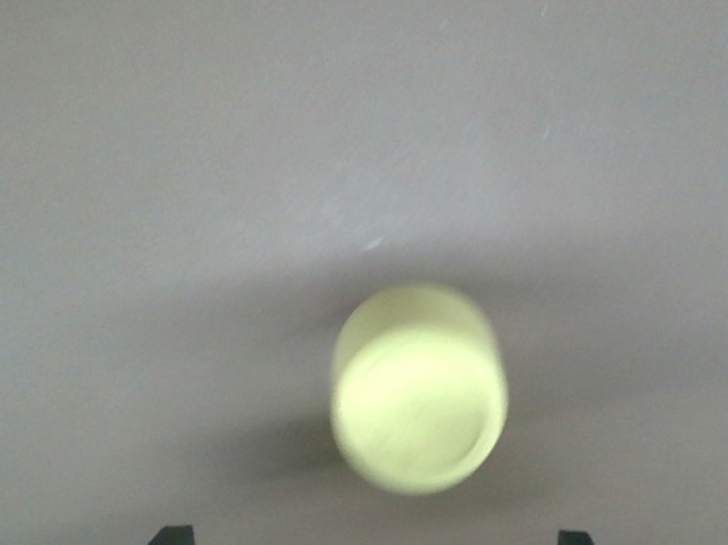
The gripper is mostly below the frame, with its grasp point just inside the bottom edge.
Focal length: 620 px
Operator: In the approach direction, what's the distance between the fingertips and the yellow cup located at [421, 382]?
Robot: 4.0 cm.
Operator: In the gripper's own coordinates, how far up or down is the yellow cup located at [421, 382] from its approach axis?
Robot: Up by 3.5 cm.
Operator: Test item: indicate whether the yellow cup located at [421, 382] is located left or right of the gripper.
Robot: Right.
